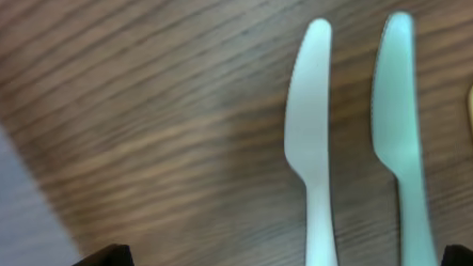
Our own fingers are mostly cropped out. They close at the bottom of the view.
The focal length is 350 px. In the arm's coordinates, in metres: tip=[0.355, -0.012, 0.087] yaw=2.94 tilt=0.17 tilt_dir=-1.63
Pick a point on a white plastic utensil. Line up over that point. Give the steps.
White plastic utensil: at (306, 126)
Going straight down, the gripper lands at: (285, 156)
Error right in the image ≈ 0.011 m
Error up in the image ≈ 0.017 m
Image right, in the arm's axes = (cos(yaw), sin(yaw)) = (cos(2.94), sin(2.94)) = (-0.980, 0.200)
Image up, in the arm's axes = (-sin(yaw), cos(yaw)) = (-0.200, -0.980)
Move = error right × image right + error up × image up = 0.011 × (-0.980, 0.200) + 0.017 × (-0.200, -0.980) = (-0.014, -0.014) m
Target = tip + move = (0.355, -0.012) + (-0.014, -0.014) = (0.341, -0.026) m
Length of the move = √((-0.014)² + (-0.014)²) = 0.01980 m
Lined up already (within 0.02 m)? 0.01980 < 0.02, so yes
